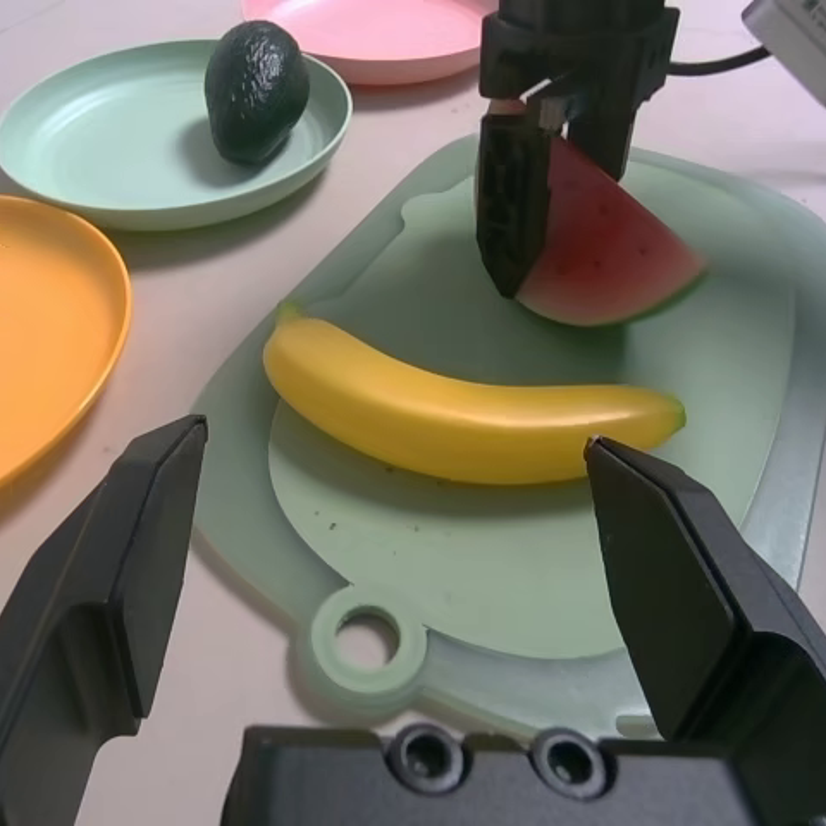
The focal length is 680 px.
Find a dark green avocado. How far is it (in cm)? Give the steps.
Location: (257, 88)
Endpoints: (208, 71), (300, 117)
Apparent span = √((300 - 208)² + (117 - 71)²) = 103 px
Physical span ≈ 5.3 cm
Distance = focal length × physical span / apparent span = 680 × 5.3 / 103 = 35.0 cm
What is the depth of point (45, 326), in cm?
28.2
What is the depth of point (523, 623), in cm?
19.4
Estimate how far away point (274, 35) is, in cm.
36.0
